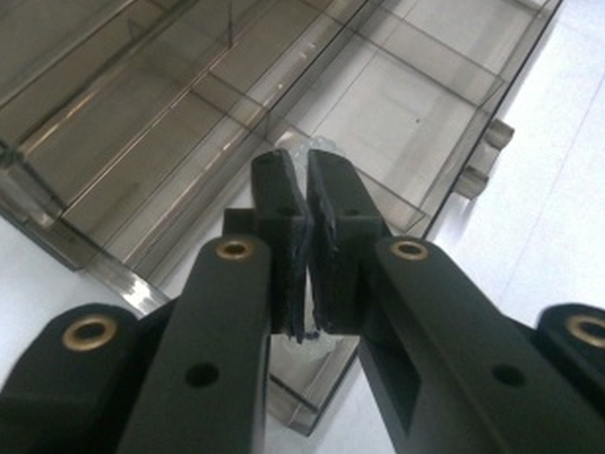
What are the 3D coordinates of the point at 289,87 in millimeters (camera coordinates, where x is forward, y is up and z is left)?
(179, 59, 6)

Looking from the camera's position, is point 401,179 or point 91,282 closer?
point 91,282

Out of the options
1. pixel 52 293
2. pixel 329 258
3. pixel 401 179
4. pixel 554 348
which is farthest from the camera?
pixel 401 179

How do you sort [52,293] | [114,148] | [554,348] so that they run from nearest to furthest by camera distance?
[554,348] → [114,148] → [52,293]

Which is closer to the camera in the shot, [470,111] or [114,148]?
[114,148]

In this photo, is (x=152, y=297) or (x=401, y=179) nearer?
(x=152, y=297)

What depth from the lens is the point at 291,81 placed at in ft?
0.590

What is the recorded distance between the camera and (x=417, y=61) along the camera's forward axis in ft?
0.638

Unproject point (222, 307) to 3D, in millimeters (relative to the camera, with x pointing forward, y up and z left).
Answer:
(64, -12, 12)

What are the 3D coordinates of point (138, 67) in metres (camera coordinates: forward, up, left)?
(0.101, 0.039, 0.040)

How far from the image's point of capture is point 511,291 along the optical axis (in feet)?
0.525

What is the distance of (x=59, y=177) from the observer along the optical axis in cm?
9.7

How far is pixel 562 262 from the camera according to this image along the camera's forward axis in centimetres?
16.8

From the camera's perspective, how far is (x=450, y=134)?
18.2 cm

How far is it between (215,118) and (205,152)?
0.015 metres

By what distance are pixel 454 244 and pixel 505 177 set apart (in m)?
0.040

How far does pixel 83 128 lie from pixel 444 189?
132 millimetres

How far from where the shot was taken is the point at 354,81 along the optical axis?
0.185 m

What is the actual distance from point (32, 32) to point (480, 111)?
0.172 metres

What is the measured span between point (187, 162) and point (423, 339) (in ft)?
0.397

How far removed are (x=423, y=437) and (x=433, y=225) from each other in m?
0.105

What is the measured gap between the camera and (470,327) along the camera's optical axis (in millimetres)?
62

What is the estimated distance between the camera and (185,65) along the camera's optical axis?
0.120 meters
